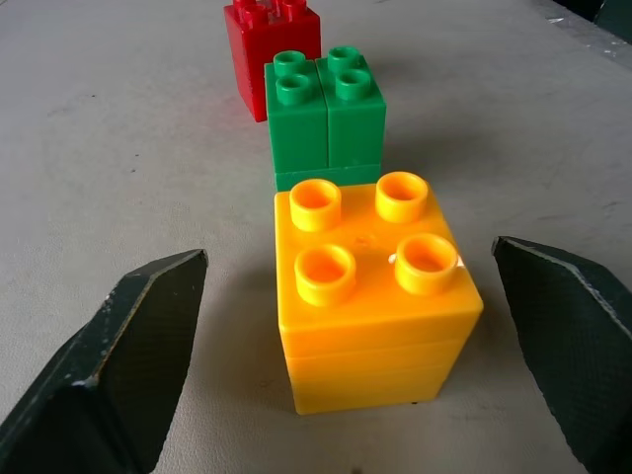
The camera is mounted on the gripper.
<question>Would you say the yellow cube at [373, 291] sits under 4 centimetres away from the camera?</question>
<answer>No.</answer>
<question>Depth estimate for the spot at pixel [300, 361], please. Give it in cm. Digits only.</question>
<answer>7</answer>
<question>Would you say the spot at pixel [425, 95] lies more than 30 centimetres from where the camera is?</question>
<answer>No.</answer>
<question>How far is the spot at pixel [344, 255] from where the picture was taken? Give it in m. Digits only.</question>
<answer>0.07</answer>
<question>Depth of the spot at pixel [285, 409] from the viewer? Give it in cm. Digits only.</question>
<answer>8</answer>
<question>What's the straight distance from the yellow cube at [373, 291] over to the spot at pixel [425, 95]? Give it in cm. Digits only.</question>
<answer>14</answer>
